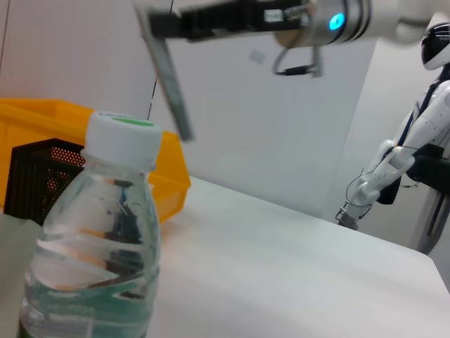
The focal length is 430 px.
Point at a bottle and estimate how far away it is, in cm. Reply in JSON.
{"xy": [91, 278], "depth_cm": 17.3}
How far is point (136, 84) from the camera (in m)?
0.83
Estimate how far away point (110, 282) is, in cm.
17.6
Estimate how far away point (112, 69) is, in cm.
73.6
